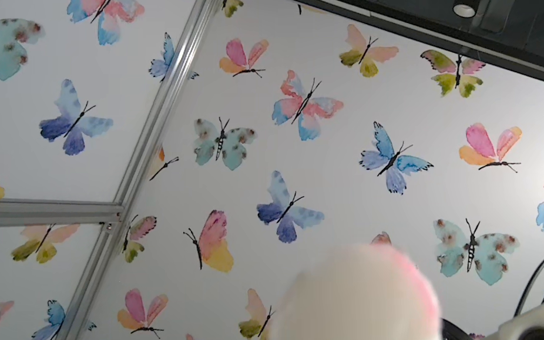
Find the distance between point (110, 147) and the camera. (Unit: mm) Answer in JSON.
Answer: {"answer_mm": 853}
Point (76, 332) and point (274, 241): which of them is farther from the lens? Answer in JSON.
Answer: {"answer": "point (76, 332)"}
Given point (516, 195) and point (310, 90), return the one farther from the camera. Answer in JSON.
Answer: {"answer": "point (310, 90)"}
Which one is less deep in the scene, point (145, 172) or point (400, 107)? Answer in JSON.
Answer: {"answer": "point (400, 107)"}
